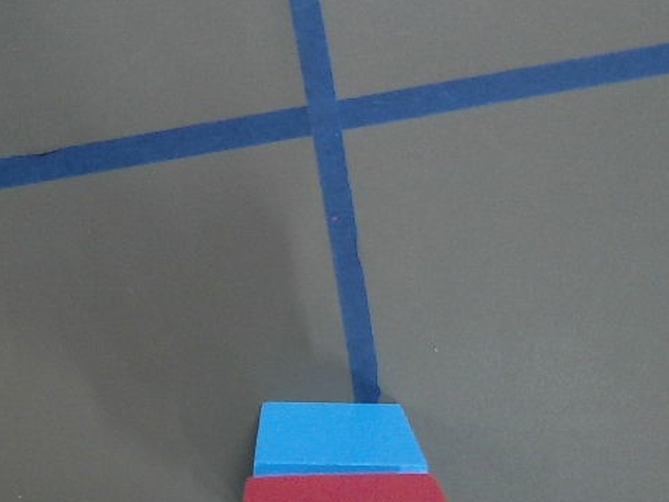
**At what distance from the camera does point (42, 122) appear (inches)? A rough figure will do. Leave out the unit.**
8

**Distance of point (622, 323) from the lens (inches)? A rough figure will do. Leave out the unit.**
9

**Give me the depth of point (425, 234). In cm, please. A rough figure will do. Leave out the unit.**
23

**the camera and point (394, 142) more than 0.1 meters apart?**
Yes

